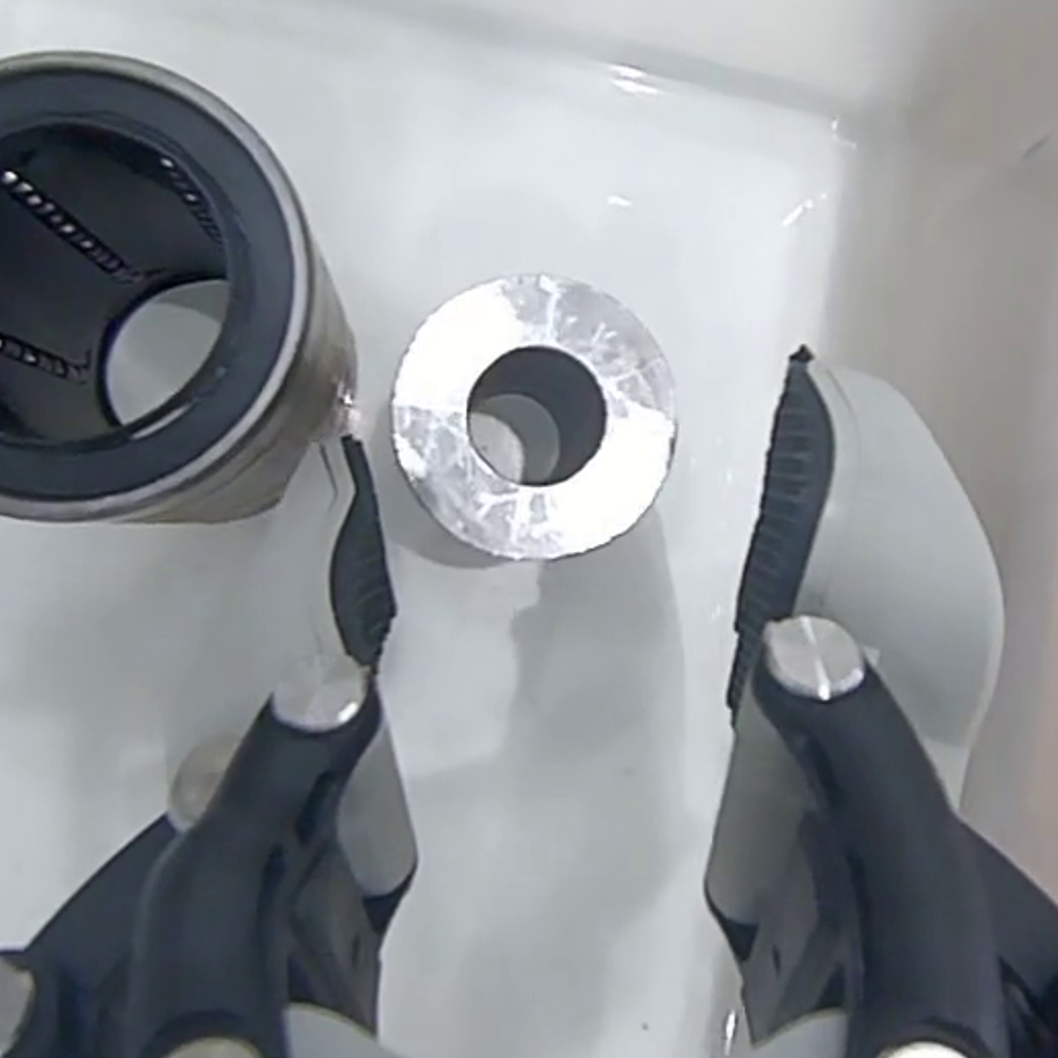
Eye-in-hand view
[request] Ranking the large bearing at (260, 383) and the metal sleeve at (619, 475) by distance from the camera, which comes out farther?
[reply] The metal sleeve
[request] Does the metal sleeve at (619, 475) fit in 0.02 metres of space side to side? True or false?
[reply] False
